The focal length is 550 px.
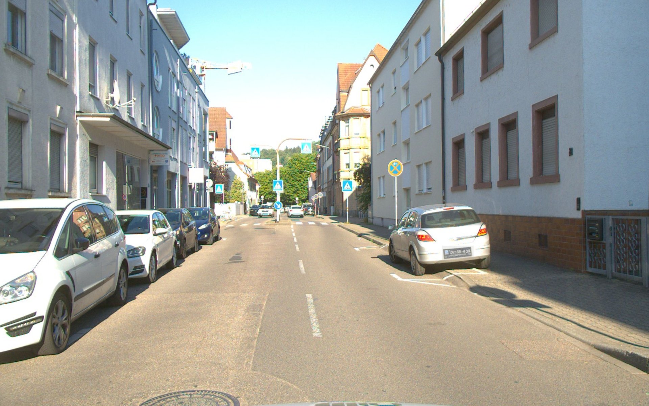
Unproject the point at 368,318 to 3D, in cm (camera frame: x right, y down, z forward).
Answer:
(53, 155, 743)

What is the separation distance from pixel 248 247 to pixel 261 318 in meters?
13.3

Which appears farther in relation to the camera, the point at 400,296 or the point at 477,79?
the point at 477,79

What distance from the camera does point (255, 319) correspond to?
24.1ft

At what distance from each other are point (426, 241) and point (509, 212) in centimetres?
443

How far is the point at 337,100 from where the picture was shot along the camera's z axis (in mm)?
67070

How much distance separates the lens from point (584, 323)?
23.5 ft

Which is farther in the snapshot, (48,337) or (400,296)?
(400,296)

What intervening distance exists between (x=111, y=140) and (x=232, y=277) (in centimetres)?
1126

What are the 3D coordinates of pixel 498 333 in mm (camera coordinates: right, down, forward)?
(2069, 1563, 6684)

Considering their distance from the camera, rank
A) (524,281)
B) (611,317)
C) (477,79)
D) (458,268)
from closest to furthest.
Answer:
(611,317) → (524,281) → (458,268) → (477,79)

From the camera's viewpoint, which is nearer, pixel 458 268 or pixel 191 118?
pixel 458 268

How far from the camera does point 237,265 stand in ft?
45.8

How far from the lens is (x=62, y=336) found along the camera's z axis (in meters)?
5.89

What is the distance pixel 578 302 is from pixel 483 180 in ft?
29.6

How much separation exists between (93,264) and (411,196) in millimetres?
21273

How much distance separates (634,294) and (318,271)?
259 inches

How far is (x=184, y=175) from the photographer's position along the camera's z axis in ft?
122

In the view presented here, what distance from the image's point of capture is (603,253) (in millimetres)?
10614

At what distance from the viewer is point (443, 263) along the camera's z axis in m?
13.4

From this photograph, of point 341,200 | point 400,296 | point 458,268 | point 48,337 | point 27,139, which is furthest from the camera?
point 341,200

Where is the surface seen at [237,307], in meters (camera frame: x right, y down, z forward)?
(-1.40, 1.57, 8.34)

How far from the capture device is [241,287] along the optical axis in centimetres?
1018
